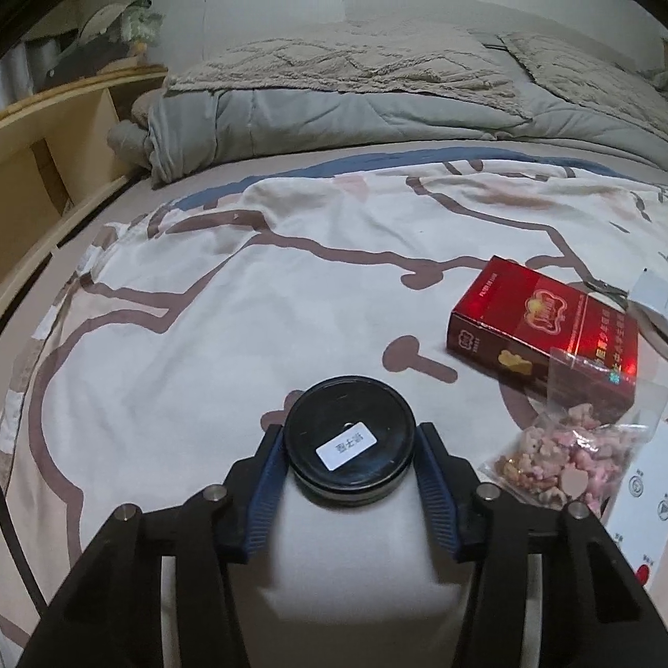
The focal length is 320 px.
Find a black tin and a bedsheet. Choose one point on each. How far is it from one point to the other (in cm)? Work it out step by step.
Black tin: at (350, 440), depth ≈ 10.4 cm
Bedsheet: at (197, 334), depth ≈ 15.4 cm
Difference in the image plane ≈ 9.0 cm
Depth difference = 15.4 − 10.4 = 5.0 cm
Total distance = √(difference in the image plane² + depth difference²) = √(9.0² + 5.0²) = 10.3 cm
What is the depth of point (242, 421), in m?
0.124
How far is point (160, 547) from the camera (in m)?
0.062
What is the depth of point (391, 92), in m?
0.404
